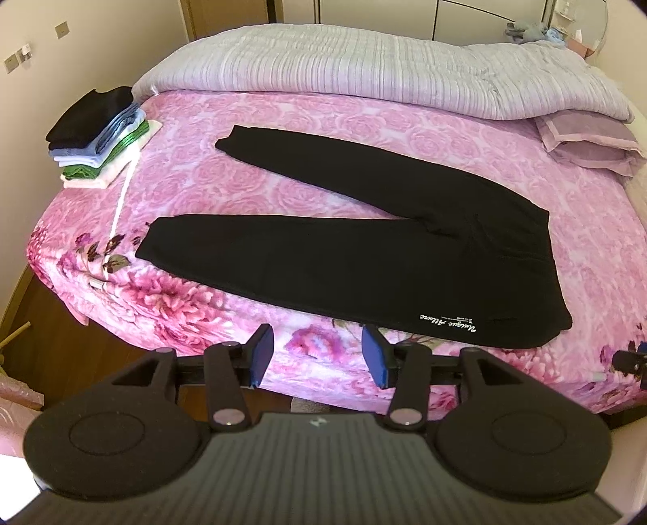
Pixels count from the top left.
- What is the range offset of the rolled grey quilt at 364,77 behind the spot at pixel 89,310 in centimeters? A rough figure will do.
- 17 cm
- Estimate how far from the lens the pink floral bed at 286,195 is. (in centimeters) A rough figure will do.
- 65 cm
- Now find how far the pink floral bed at 286,195 is from the rolled grey quilt at 364,77. (in centimeters) A rough figure will do.
- 53 cm
- Is the spot at pixel 88,156 at a shallower depth than the spot at pixel 184,97? (Y/N)
- Y
- Which one is more distant from the lens: the spot at pixel 217,44 or the spot at pixel 395,167?
- the spot at pixel 217,44
- From the camera, how far is the spot at pixel 410,93 in centimeters? A rough figure will do.
- 82 cm
- Distance from camera to the spot at pixel 508,152: does it exceed 40 cm? (Y/N)
- Y
